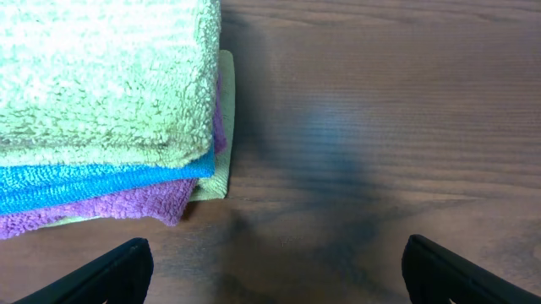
| the purple cloth at column 156, row 201 L/R | left |
| depth to the purple cloth at column 156, row 201 | 0.156 m |
